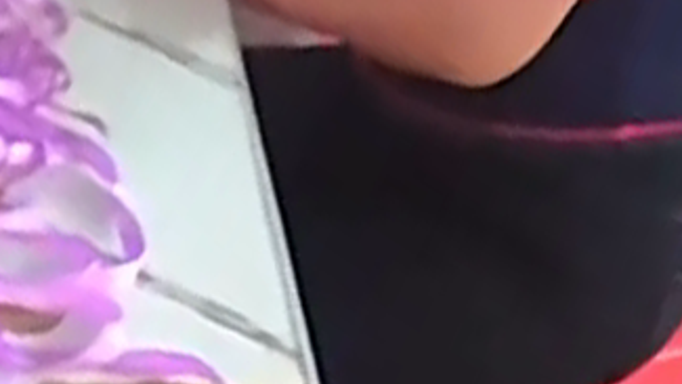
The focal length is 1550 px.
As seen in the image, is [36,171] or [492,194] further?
[492,194]

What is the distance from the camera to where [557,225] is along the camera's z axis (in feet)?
3.636

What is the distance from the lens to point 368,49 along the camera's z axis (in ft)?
3.478

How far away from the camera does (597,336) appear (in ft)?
3.919

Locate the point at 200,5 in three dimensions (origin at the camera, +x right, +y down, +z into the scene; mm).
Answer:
(-91, -121, 1001)

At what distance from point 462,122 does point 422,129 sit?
37 mm

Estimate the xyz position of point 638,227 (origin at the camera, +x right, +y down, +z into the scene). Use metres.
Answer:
(0.204, 0.024, 1.068)

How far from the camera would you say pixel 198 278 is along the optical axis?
776mm

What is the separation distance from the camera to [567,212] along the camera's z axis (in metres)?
1.088

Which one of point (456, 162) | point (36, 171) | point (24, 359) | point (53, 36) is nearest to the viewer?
point (24, 359)

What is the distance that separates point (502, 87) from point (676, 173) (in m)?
0.124

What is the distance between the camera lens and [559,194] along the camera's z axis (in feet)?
3.528

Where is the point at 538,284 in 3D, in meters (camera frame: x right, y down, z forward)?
(0.149, 0.069, 1.176)

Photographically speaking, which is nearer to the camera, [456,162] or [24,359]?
[24,359]

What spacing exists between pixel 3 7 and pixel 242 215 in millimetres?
246

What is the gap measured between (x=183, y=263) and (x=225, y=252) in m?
0.046

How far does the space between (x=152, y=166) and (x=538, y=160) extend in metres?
0.285

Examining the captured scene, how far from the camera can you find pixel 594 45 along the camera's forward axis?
3.107 ft

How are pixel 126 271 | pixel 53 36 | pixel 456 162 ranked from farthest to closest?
pixel 456 162 → pixel 53 36 → pixel 126 271

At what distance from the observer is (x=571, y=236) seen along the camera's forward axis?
110.8cm

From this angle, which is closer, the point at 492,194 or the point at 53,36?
the point at 53,36

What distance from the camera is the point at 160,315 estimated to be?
0.642 m

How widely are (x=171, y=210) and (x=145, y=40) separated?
0.443 ft
